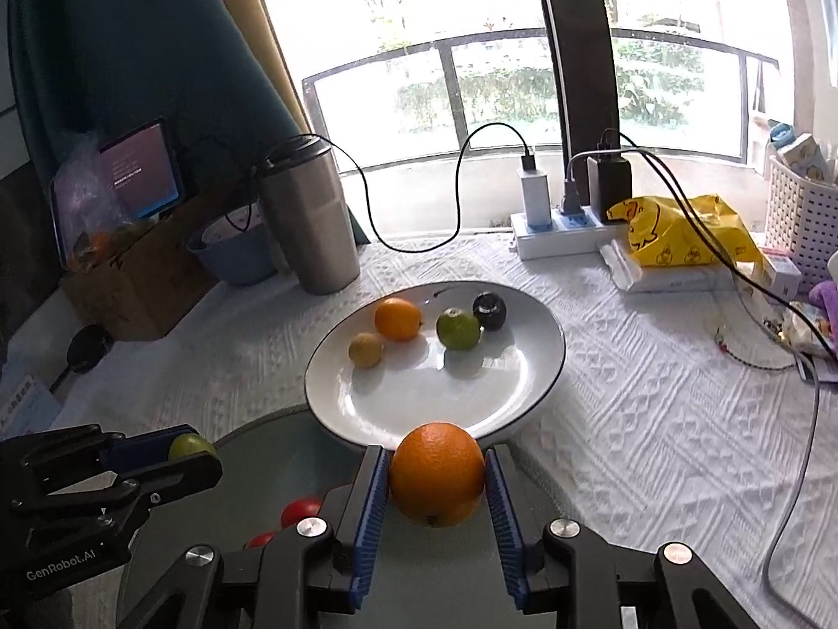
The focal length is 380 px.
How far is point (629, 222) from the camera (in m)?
0.31
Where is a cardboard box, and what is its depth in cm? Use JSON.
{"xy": [140, 292], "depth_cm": 37.2}
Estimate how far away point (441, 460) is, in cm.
10.5
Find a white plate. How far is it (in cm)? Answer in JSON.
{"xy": [484, 390], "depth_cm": 24.7}
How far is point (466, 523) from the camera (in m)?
0.19
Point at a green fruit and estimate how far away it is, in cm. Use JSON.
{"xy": [457, 326], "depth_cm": 26.7}
